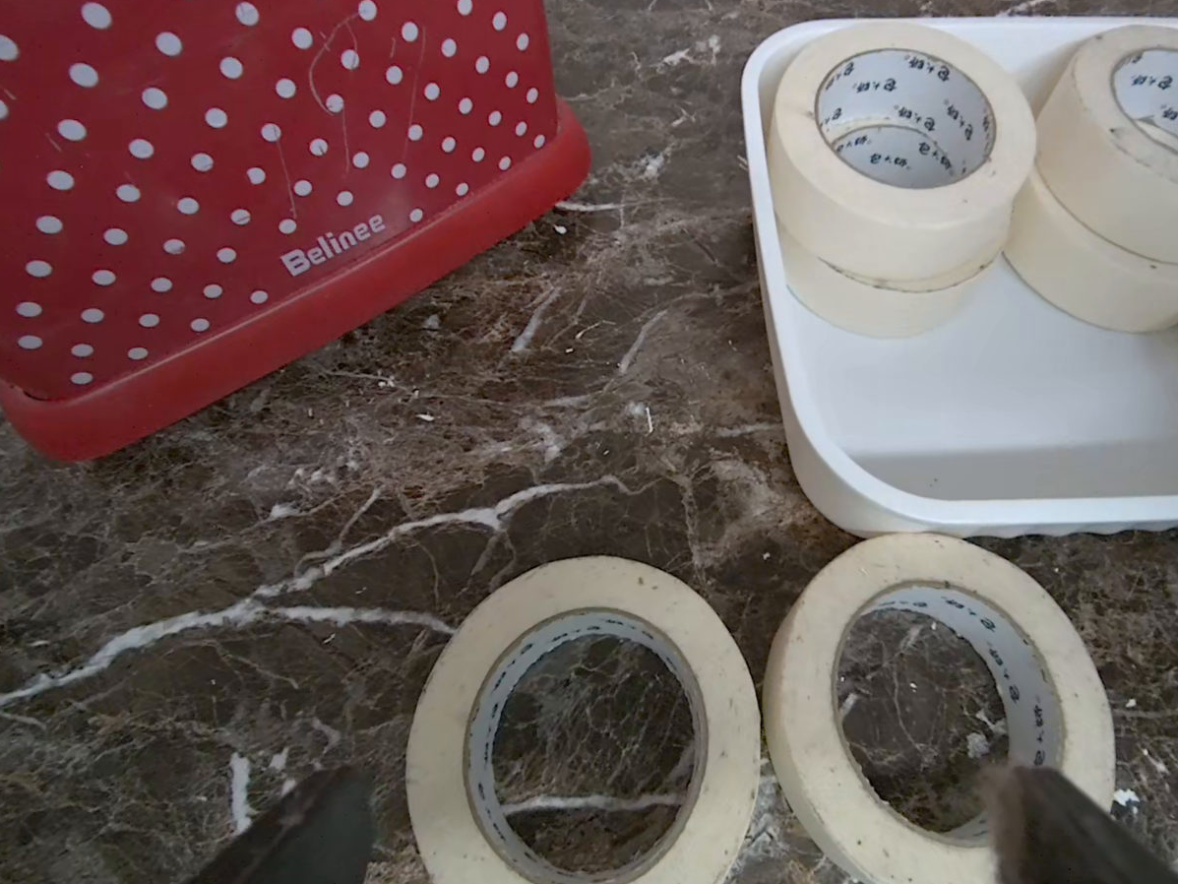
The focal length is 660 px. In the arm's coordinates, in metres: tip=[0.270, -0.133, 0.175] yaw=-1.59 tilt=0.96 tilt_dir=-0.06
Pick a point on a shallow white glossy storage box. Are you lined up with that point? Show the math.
Shallow white glossy storage box: pixel (1007, 423)
Going straight down, the gripper lands at: (659, 805)
Error right in the image ≈ 0.164 m
Error up in the image ≈ 0.151 m
Image right, in the arm's axes = (cos(yaw), sin(yaw)) = (cos(-1.59), sin(-1.59)) = (-0.019, -1.000)
Image up, in the arm's axes = (-sin(yaw), cos(yaw)) = (1.000, -0.019)
Move = error right * image right + error up * image up = 0.164 * (-0.019, -1.000) + 0.151 * (1.000, -0.019) = (0.148, -0.167) m
Target = tip + move = (0.270, -0.133) + (0.148, -0.167) = (0.418, -0.300) m
Distance to move = sqrt(0.148^2 + (-0.167)^2) = 0.223 m
Lined up (within 0.02 m)? 0.223 >= 0.02, so no
